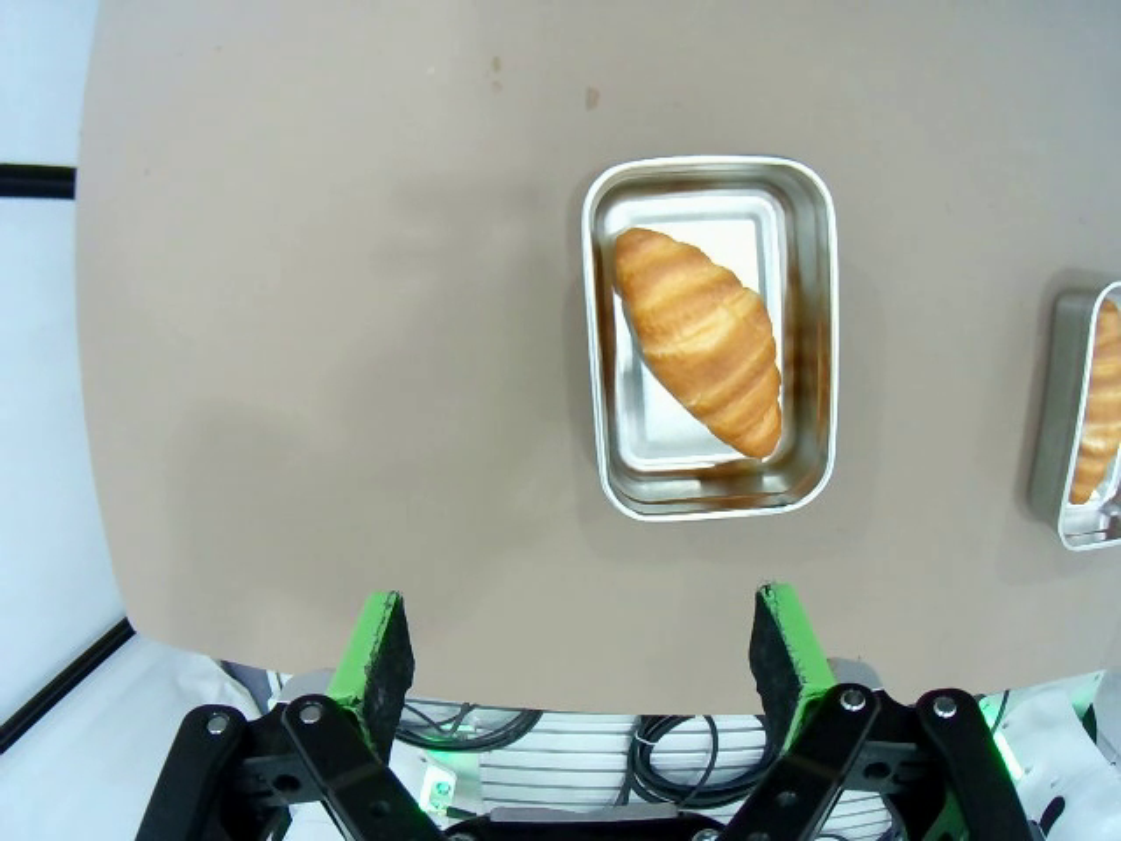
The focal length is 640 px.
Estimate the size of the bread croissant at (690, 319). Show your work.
Real size ≈ 12.7 cm
Opposite edges: (615, 244), (781, 410)
Size in pixels = √((781 - 615)² + (410 - 244)²) = 235 px
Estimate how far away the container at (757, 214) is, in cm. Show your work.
Real size ≈ 19.6 cm
Opposite edges: (704, 157), (724, 516)
Size in pixels = √((724 - 704)² + (516 - 157)²) = 360 px
Distance = focal length · real size / size in pixels = 640 · 19.6 / 360 = 34.8 cm
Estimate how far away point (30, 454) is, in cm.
92.0
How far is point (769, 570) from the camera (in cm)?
39.6
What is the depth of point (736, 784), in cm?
60.3
